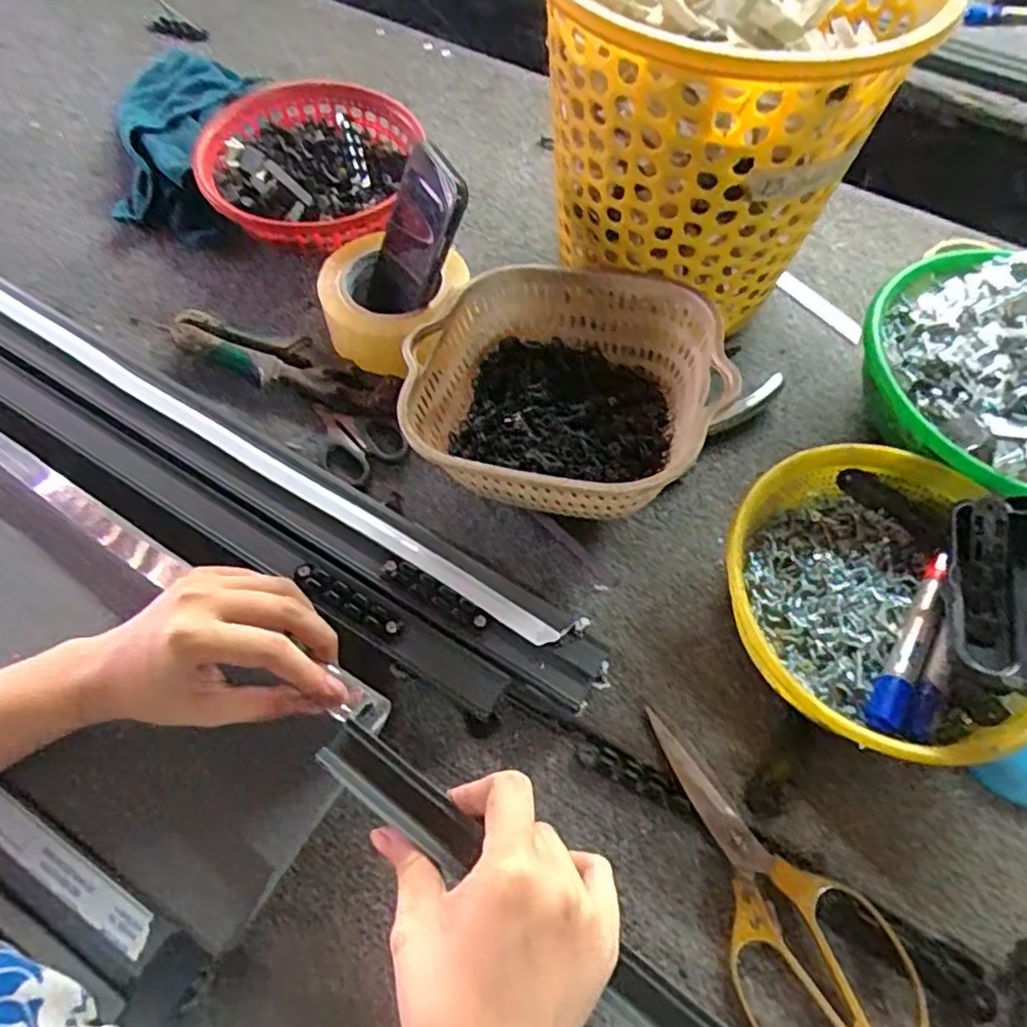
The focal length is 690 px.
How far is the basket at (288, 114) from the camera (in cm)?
62.2
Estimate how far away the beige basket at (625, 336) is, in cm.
48.3
